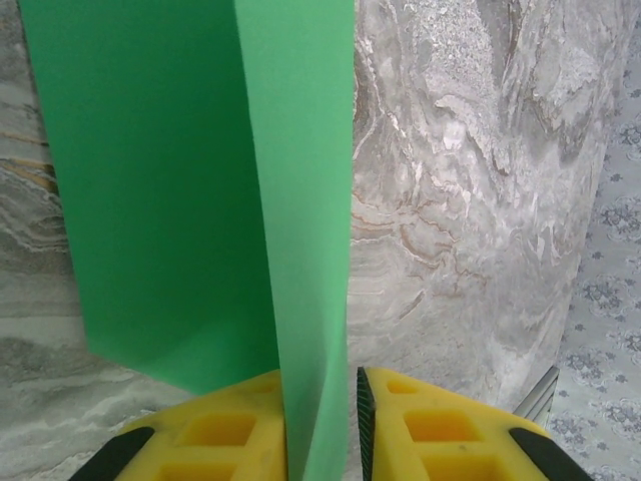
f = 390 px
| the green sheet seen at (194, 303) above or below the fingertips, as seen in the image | above |
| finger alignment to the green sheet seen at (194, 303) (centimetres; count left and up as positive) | 3.6, 1.3 |
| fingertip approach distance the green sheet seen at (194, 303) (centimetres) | 1.6 |
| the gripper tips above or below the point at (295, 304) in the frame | below |
